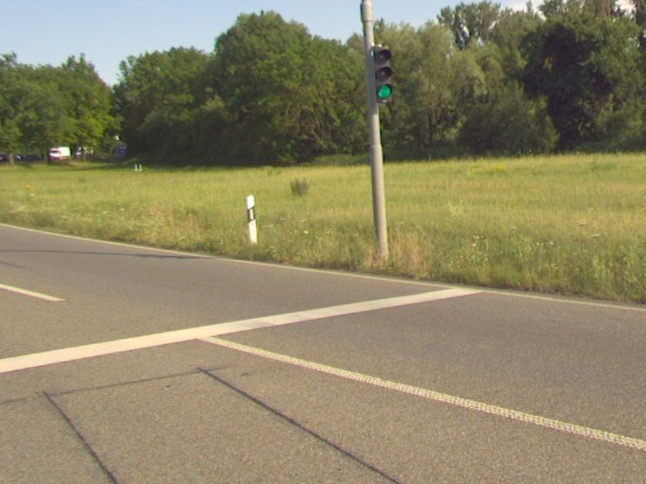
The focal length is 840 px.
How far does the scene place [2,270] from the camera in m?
14.2

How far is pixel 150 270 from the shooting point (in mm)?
13643

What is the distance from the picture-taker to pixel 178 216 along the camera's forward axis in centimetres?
2135

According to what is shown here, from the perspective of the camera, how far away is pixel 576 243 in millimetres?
11163

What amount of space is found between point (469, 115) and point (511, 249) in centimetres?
5850

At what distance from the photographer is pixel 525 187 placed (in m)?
19.5

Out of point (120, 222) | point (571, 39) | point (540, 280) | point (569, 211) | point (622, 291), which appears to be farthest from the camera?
point (571, 39)

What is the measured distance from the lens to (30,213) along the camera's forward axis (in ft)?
86.9

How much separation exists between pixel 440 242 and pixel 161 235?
285 inches

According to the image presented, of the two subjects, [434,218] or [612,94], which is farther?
[612,94]

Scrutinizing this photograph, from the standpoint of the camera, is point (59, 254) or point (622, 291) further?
point (59, 254)

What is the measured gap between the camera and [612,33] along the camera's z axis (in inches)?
2444

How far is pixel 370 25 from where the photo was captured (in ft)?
42.8

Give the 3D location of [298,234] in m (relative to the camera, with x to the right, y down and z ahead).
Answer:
(-0.40, -0.14, 16.01)

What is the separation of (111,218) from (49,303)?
1179cm

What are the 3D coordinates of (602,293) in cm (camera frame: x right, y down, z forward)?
(315, 60, 914)

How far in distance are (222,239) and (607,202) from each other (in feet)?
24.3

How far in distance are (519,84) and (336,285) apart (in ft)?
200

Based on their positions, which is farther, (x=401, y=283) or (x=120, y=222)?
(x=120, y=222)

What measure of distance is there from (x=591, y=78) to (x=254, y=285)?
189 ft

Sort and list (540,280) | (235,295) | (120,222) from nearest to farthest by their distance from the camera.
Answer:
1. (540,280)
2. (235,295)
3. (120,222)

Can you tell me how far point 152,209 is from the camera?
22222mm

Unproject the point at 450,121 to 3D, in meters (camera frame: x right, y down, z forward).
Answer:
(11.53, -10.60, 75.03)
